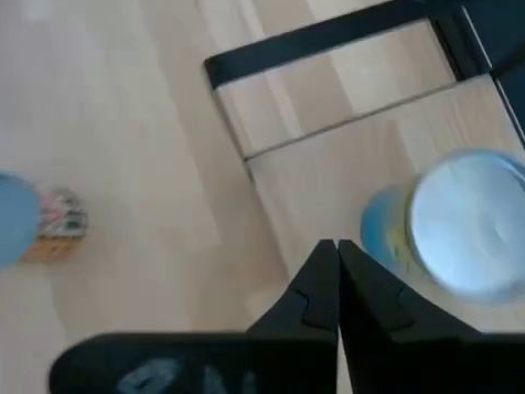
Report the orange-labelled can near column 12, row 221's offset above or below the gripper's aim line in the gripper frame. down 4.3 cm
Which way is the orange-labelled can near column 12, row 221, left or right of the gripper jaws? left
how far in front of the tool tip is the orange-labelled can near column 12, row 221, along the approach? 11.4 cm
